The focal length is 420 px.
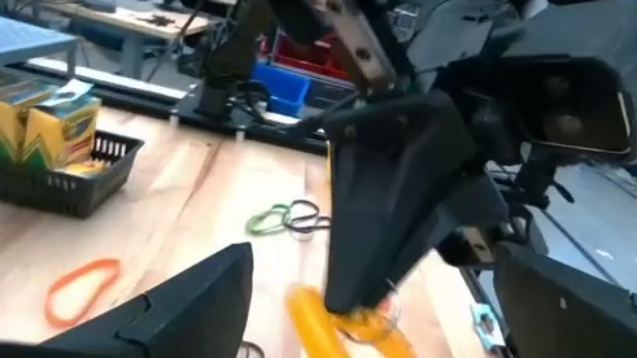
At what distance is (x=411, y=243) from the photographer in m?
0.150

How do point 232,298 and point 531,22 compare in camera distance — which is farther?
point 531,22

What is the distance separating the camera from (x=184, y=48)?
215.2 cm

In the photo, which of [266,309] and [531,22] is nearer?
[531,22]

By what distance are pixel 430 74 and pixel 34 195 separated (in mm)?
394

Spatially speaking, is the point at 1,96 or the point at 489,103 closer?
the point at 489,103

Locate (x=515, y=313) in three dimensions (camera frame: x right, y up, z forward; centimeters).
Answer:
(4.5, -3.0, 9.2)

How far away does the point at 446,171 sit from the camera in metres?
0.154

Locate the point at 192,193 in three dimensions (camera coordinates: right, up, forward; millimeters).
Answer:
(-150, -18, 509)

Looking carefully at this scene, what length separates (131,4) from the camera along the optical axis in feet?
6.388

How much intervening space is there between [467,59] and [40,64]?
0.793 m

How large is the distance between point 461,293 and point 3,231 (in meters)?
0.448

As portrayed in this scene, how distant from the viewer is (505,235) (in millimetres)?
204

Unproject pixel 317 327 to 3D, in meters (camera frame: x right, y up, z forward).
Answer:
(0.000, -0.045, 0.125)

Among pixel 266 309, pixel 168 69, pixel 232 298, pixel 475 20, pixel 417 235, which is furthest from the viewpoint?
pixel 168 69

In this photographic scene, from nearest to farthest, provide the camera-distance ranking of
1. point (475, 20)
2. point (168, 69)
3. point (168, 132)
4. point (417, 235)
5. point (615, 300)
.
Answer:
1. point (615, 300)
2. point (417, 235)
3. point (475, 20)
4. point (168, 132)
5. point (168, 69)

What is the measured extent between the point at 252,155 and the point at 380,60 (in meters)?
0.525

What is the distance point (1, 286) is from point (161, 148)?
0.307 metres

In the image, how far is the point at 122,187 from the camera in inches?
19.01

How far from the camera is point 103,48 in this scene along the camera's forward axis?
2.198 metres

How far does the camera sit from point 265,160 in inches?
25.68

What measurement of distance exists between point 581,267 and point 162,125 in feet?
8.653

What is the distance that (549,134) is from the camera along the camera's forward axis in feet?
0.521
